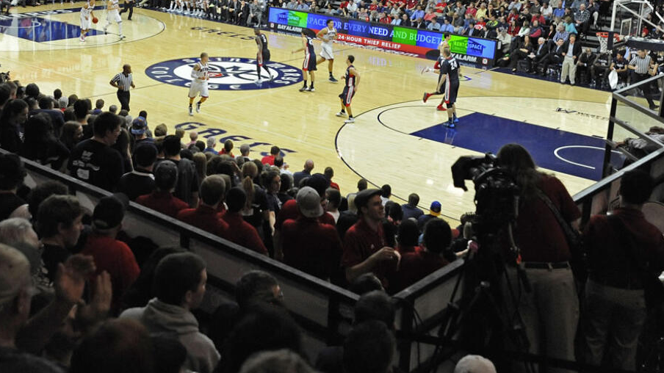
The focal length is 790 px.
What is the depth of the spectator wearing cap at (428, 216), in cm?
890.6
